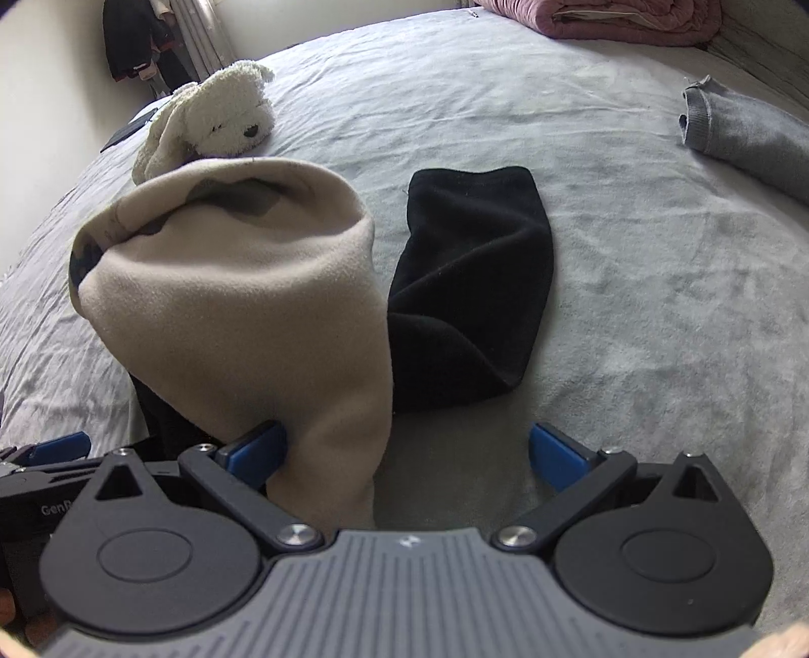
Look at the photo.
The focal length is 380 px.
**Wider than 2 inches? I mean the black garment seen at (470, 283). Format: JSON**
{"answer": true}

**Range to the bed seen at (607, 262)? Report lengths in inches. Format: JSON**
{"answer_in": 7.6}

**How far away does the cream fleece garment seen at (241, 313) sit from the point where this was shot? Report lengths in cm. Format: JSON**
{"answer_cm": 12.5}

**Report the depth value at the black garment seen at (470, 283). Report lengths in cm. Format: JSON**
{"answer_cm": 18.3}

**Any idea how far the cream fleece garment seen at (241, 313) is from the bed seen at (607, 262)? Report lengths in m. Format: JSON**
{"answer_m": 0.192}

